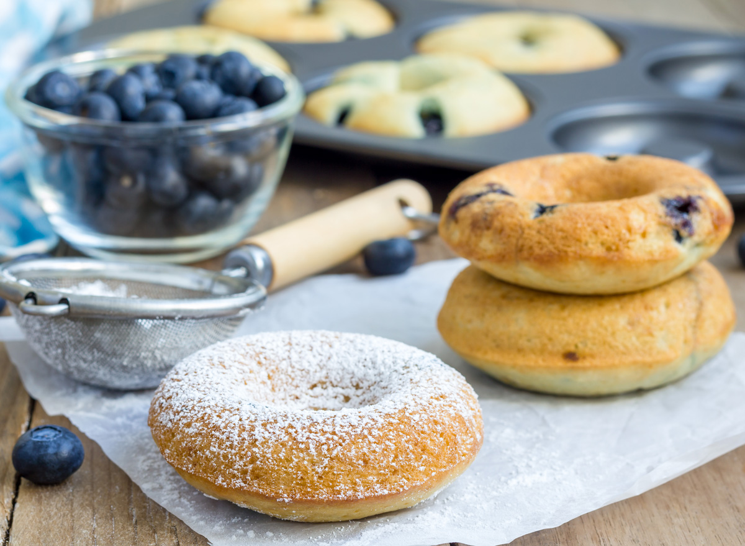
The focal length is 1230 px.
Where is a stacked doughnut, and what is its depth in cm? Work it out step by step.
Pixel: (588, 272)
Endpoints: (454, 281), (715, 270)
Size in pixels = √((715 - 454)² + (281 - 270)²) = 261 px
Physical size ≈ 7.2 cm
Depth = focal length · physical size / size in pixels = 1230 · 7.2 / 261 = 33.9 cm
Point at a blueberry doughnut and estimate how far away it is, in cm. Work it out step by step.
Pixel: (316, 423)
Endpoints: (148, 418), (481, 430)
Size in pixels = √((481 - 148)² + (430 - 418)²) = 333 px
Physical size ≈ 8.1 cm
Depth = focal length · physical size / size in pixels = 1230 · 8.1 / 333 = 29.9 cm
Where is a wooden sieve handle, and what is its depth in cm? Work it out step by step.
Pixel: (339, 230)
Endpoints: (271, 262), (428, 193)
Size in pixels = √((428 - 271)² + (262 - 193)²) = 171 px
Physical size ≈ 5.8 cm
Depth = focal length · physical size / size in pixels = 1230 · 5.8 / 171 = 41.7 cm
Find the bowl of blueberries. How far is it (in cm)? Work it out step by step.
Pixel: (153, 148)
Endpoints: (23, 151), (287, 146)
Size in pixels = √((287 - 23)² + (151 - 146)²) = 264 px
Physical size ≈ 8.6 cm
Depth = focal length · physical size / size in pixels = 1230 · 8.6 / 264 = 40.1 cm
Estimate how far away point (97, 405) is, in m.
0.342
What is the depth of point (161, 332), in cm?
34.0
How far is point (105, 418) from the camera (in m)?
0.336
